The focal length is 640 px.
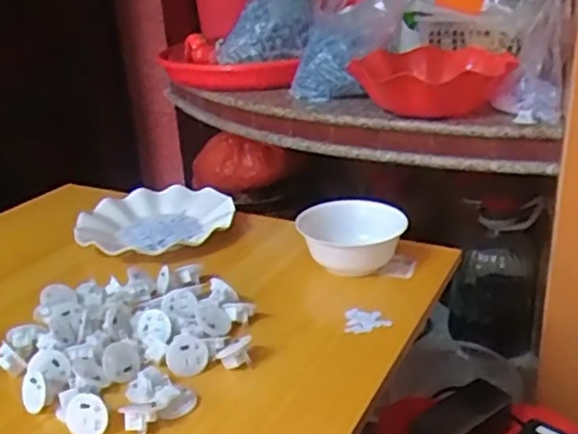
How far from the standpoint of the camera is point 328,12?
1040mm

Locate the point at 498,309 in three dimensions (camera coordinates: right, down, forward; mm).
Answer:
(403, 177, 1225)

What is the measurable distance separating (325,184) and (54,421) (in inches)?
35.70

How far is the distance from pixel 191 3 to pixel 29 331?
3.440 feet

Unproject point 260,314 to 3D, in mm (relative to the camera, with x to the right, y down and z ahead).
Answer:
(-27, 92, 603)

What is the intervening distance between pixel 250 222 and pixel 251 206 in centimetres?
47.0

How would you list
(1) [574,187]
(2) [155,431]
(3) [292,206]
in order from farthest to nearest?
(3) [292,206], (1) [574,187], (2) [155,431]

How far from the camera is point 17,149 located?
4.168ft

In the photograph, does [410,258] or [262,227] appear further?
[262,227]

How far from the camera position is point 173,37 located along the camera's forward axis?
143.4 centimetres

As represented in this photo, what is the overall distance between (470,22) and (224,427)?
749 millimetres

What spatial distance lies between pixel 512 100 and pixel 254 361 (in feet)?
1.826

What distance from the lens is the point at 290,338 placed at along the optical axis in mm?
571

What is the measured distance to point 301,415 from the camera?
1.574 feet

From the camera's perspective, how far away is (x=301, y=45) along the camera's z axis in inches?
42.44

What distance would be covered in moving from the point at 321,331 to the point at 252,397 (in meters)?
0.107

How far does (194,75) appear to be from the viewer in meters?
1.067

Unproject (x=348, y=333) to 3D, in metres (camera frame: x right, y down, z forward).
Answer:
(0.053, 0.104, 0.574)

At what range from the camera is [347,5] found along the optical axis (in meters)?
1.067

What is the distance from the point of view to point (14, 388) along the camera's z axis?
0.536 metres

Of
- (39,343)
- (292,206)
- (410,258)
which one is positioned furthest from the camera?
(292,206)

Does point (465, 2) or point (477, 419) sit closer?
point (477, 419)

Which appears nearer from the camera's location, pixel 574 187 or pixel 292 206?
pixel 574 187
